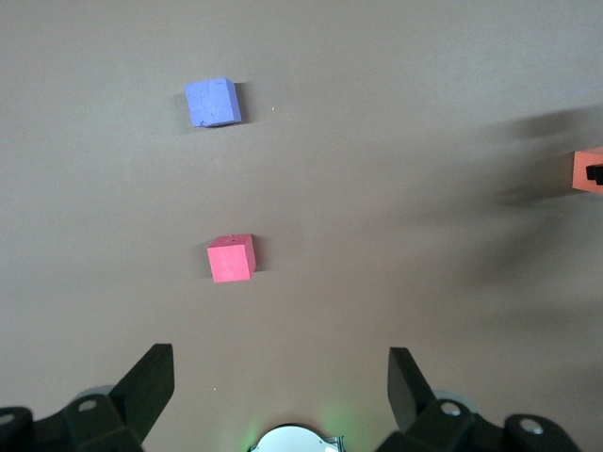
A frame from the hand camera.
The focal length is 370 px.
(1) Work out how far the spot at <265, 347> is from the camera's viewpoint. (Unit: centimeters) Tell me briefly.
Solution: The estimated depth of the spot at <265, 347> from the camera is 67.8 cm.
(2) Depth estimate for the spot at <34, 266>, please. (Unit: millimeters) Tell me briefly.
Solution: The spot at <34, 266> appears at a camera distance of 645 mm.
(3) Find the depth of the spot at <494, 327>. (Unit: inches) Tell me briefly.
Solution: The camera sees the spot at <494, 327> at a depth of 25.9 in.
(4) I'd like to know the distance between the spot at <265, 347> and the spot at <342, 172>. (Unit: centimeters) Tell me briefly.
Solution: Going straight from the spot at <265, 347> to the spot at <342, 172> covers 35.1 cm.
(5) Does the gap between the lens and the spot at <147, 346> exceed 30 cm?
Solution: Yes.
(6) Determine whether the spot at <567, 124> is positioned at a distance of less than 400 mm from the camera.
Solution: No.
